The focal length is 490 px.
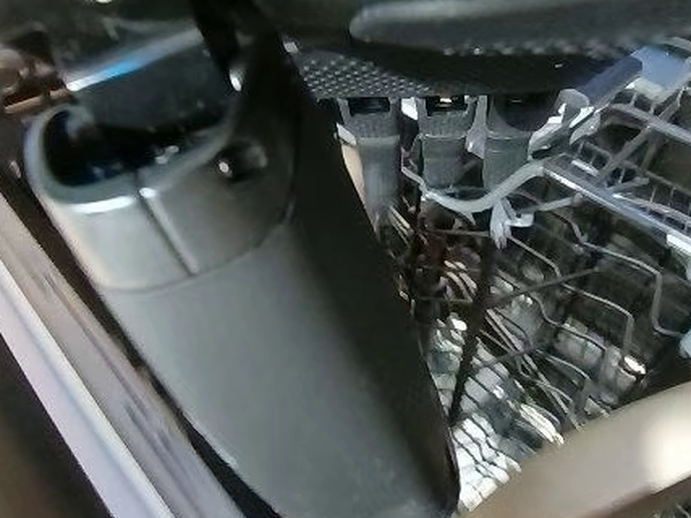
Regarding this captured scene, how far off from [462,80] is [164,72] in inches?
1.64

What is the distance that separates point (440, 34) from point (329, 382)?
4.8cm

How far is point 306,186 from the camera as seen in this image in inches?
2.51

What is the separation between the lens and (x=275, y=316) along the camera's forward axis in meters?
0.065

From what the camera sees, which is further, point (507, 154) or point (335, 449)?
point (507, 154)

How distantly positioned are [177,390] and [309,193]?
0.035 meters

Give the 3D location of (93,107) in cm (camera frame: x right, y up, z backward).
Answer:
(-2.7, 1.6, -5.8)

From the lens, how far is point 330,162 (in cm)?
6.7

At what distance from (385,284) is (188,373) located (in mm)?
32

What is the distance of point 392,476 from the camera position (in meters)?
0.087

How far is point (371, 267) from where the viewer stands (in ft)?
0.247

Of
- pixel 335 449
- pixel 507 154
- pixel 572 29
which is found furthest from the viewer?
pixel 507 154

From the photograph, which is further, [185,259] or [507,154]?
[507,154]

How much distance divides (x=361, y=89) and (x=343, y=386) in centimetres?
4.7

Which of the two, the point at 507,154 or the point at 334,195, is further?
the point at 507,154

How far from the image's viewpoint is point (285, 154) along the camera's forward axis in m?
0.061

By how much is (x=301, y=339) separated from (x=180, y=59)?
0.036 metres

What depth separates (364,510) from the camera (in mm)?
88

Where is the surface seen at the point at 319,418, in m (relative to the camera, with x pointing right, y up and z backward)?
(-0.004, -0.024, -0.074)

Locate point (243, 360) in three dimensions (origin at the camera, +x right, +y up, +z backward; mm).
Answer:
(-13, -14, -67)

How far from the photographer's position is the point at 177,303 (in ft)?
0.207

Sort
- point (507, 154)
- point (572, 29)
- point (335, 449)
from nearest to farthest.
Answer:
point (572, 29) < point (335, 449) < point (507, 154)

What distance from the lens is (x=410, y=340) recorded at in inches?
3.28
